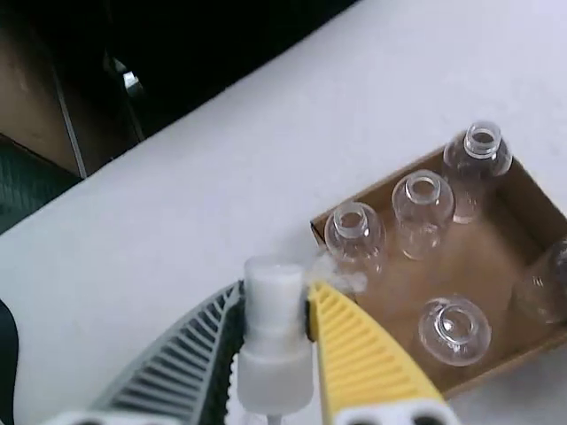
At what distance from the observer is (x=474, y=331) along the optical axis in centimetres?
21.6

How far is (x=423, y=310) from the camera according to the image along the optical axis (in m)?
0.326

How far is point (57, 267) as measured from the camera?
43.8 centimetres

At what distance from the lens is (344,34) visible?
450mm

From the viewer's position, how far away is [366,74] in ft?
1.391

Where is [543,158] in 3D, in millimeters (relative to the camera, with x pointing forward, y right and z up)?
(346, 223, 48)

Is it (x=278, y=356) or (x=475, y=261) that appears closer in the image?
(x=278, y=356)

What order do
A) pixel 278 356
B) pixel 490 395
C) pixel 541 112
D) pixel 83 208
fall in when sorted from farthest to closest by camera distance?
pixel 83 208
pixel 541 112
pixel 490 395
pixel 278 356

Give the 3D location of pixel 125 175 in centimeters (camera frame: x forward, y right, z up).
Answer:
(45.9, -18.3, 4.3)

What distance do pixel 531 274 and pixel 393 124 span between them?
185 mm

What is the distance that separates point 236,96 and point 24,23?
139.7 centimetres

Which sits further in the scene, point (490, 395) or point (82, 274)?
point (82, 274)

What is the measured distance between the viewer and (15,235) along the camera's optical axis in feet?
1.538

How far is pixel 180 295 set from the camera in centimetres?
38.8

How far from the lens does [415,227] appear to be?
273 millimetres

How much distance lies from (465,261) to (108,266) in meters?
0.347

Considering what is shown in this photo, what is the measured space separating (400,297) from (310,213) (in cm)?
11.1

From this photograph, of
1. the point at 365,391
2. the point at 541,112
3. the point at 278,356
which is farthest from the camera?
the point at 541,112

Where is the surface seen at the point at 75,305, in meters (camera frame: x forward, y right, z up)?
(0.414, -0.216, -0.096)

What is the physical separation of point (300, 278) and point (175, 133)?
1.261 feet

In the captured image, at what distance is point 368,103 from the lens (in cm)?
41.1

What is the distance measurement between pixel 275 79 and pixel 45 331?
364mm

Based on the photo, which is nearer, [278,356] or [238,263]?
[278,356]
